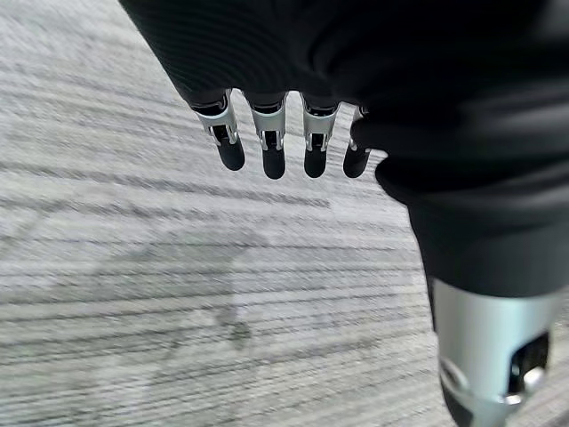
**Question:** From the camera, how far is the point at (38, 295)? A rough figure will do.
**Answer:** 0.14 metres

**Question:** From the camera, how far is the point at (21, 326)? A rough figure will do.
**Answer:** 0.13 metres

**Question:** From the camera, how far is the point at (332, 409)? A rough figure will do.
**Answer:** 0.19 metres

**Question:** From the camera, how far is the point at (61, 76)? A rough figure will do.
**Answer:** 0.19 metres

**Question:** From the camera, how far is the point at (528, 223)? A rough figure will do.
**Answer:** 0.05 metres

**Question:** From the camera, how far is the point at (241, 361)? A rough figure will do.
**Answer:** 0.17 metres

